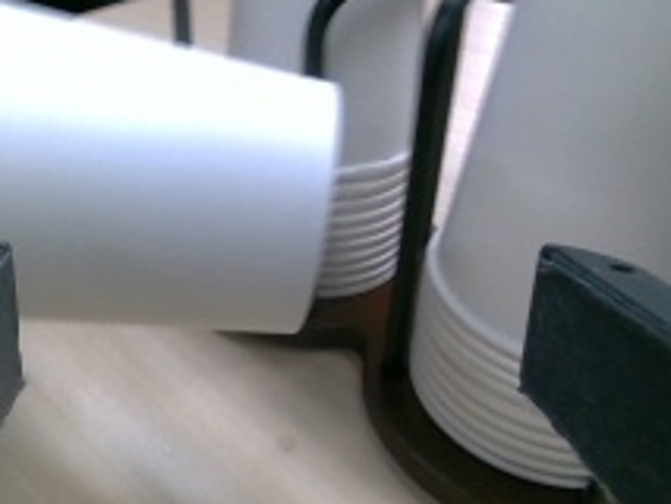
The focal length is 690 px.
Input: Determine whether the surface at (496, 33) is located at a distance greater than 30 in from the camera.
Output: no
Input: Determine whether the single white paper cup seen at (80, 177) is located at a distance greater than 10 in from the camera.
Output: no
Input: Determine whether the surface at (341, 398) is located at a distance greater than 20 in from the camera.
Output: no
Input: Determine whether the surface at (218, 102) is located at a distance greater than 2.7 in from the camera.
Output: yes
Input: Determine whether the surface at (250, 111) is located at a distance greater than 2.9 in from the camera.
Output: yes
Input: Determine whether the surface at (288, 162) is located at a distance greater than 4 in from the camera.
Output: yes
